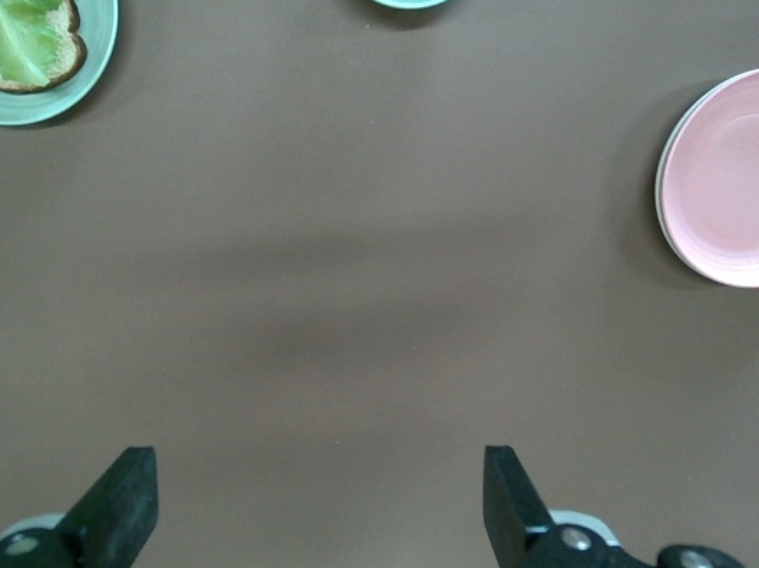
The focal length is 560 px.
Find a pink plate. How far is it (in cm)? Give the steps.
Location: (732, 193)
Edge pixels: (733, 79), (733, 285)
Span in the image = 285 - 79 = 206 px
Actual span ~ 18.8 cm
Depth = focal length * actual span / span in the image = 560 * 18.8 / 206 = 51.1 cm
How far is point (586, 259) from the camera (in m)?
0.530
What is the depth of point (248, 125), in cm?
49.5
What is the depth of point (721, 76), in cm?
49.7
